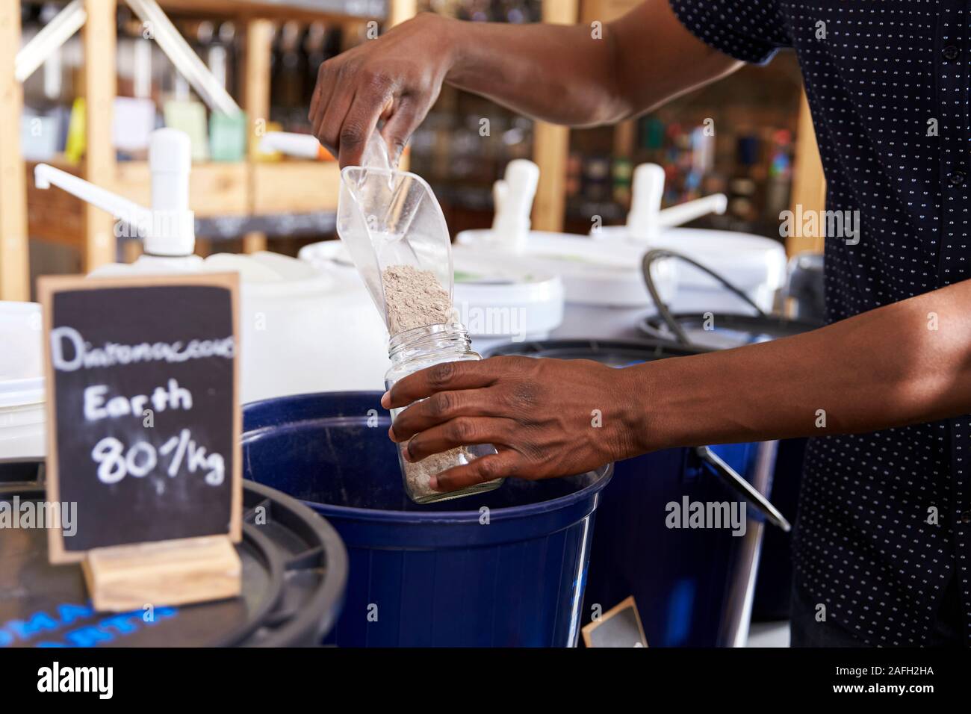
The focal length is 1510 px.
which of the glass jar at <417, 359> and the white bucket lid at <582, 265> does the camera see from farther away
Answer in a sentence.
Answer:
Of the two, the glass jar at <417, 359> and the white bucket lid at <582, 265>, the farther is the white bucket lid.
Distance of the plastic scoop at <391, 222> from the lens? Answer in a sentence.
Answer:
The camera is separated from the plastic scoop at <391, 222> by 1.35 metres.
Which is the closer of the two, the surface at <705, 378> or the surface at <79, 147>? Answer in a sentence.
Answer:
The surface at <705, 378> and the surface at <79, 147> differ in depth, and the closer of them is the surface at <705, 378>.
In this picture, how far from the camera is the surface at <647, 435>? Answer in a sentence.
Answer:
The distance between the lens and the surface at <647, 435> is 1.13 metres.
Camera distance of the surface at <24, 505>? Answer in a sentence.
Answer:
The camera is separated from the surface at <24, 505> by 1.08 metres.
